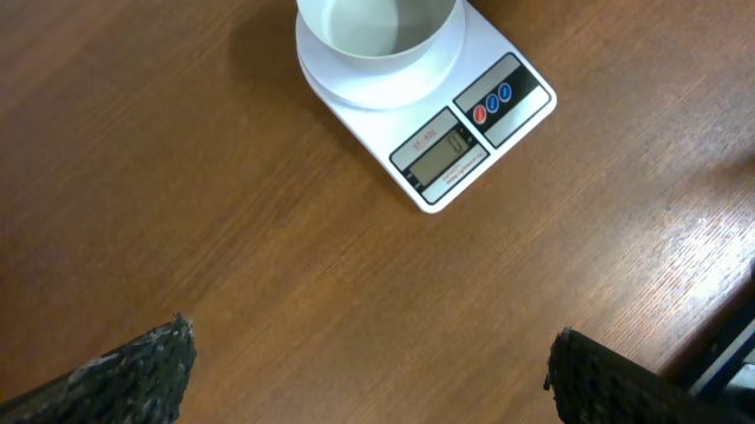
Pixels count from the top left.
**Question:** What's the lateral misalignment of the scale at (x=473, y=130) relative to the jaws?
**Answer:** Right 81 millimetres

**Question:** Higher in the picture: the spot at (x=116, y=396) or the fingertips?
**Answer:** The fingertips

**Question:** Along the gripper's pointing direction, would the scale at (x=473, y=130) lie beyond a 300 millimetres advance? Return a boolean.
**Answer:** False

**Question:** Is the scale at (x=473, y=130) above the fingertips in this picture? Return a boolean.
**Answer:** True

